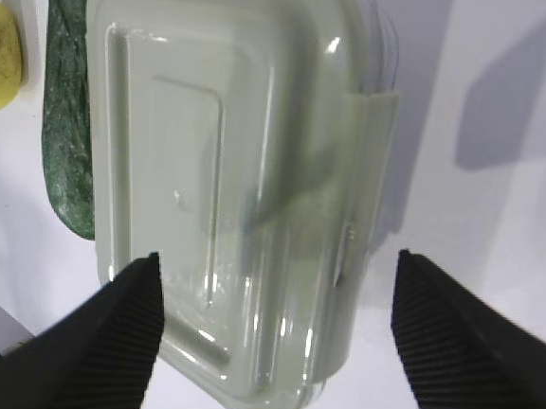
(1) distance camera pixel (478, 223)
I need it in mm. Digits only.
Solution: 148
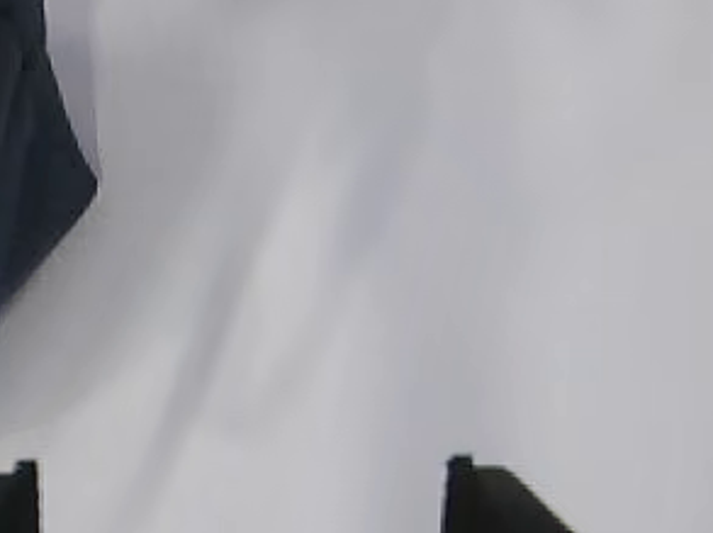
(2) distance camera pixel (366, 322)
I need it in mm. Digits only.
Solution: 488
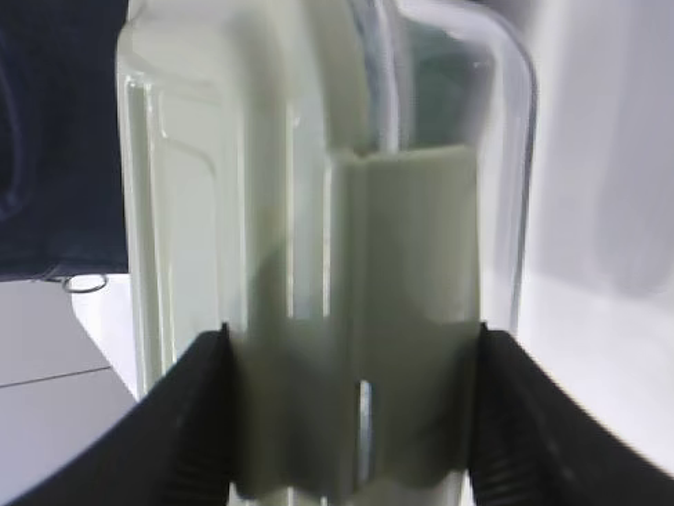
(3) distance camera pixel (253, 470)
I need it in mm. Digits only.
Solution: 111
